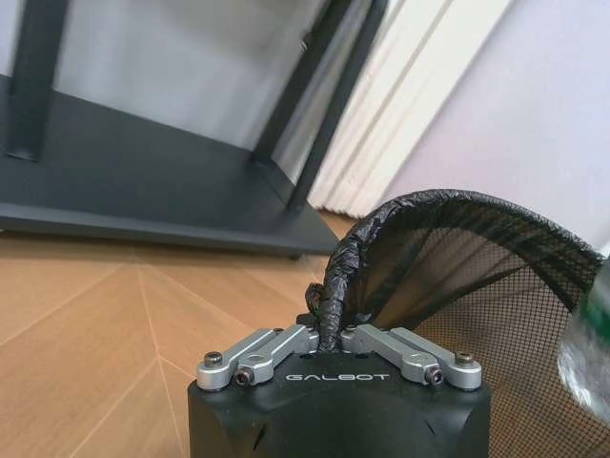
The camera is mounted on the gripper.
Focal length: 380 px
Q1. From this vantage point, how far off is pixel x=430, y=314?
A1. Close to 0.269 m.

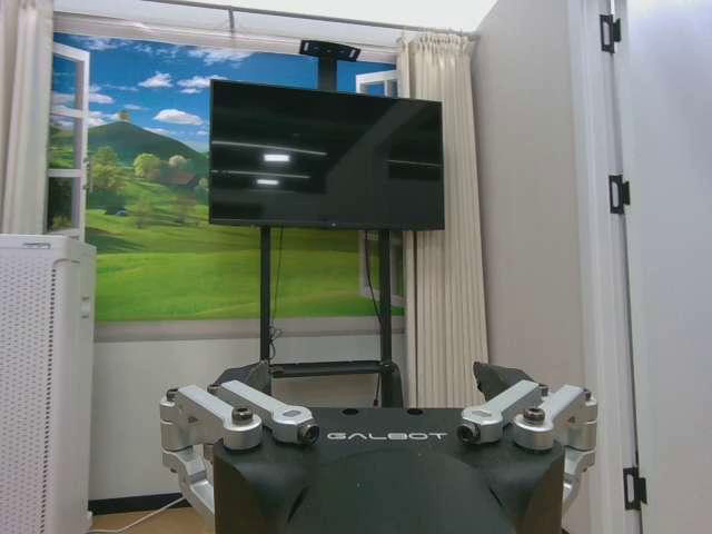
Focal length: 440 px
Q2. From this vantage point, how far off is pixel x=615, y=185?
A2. Close to 1.368 m.

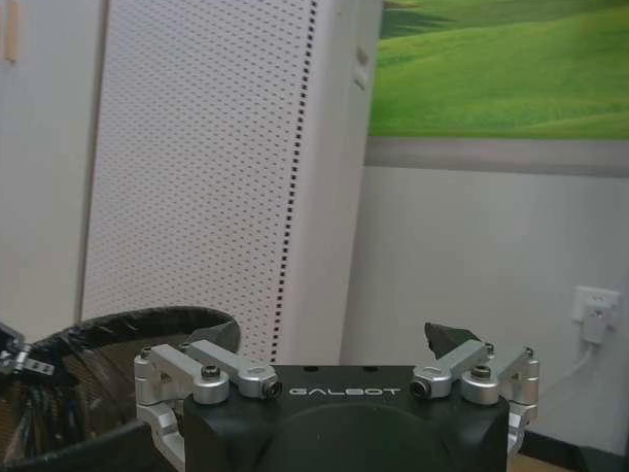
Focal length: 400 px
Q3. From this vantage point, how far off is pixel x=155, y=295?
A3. Close to 0.811 m.

